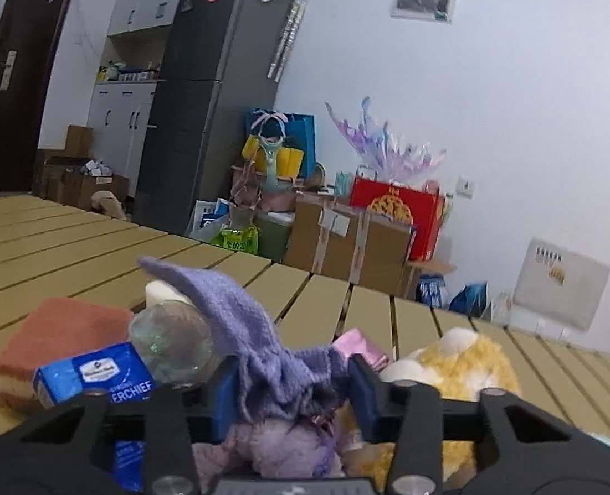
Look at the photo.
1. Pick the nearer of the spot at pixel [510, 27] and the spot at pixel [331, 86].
spot at pixel [510, 27]
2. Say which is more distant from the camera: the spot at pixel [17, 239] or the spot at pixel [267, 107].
spot at pixel [267, 107]
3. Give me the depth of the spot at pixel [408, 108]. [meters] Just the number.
2.06
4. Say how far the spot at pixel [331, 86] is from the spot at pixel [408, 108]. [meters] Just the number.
0.49
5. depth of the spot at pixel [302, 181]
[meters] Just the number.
2.20
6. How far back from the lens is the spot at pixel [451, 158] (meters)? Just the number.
1.96
